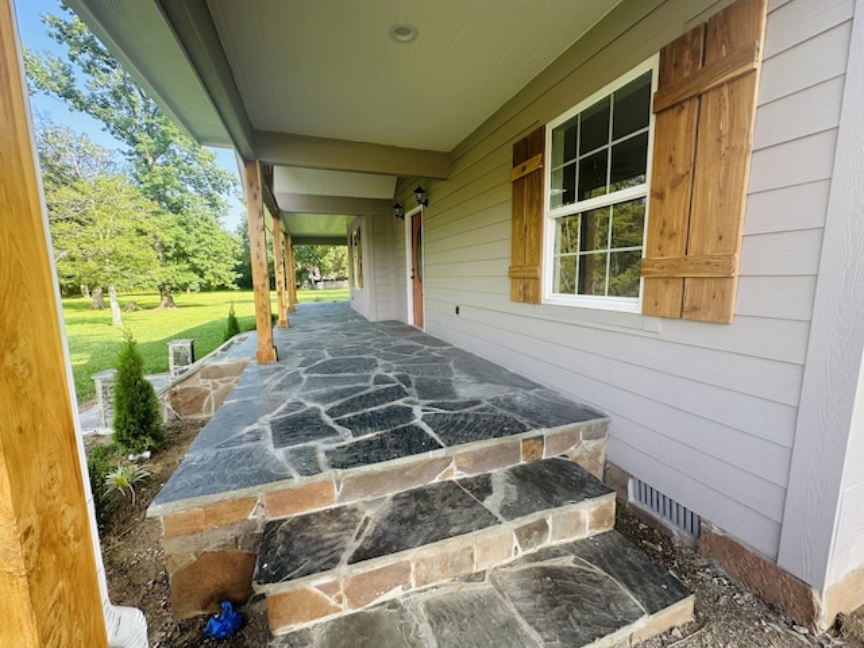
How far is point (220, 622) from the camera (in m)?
1.554
